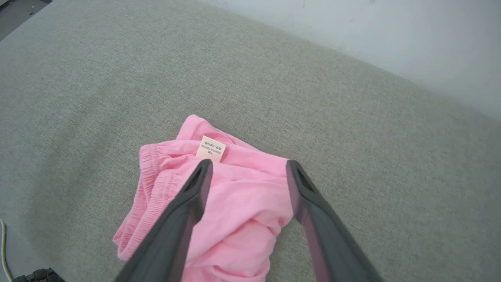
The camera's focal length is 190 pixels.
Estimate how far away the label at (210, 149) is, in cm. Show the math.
Real size ≈ 2.7 cm
Endpoints: (199, 145), (223, 154)
Size in pixels = sqrt((223 - 199)^2 + (154 - 145)^2) = 26 px
Distance from the camera = focal length * real size / size in pixels = 190 * 2.7 / 26 = 19.7 cm
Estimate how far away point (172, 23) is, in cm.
34.7
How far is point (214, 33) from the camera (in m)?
0.338
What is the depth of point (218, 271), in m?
0.165
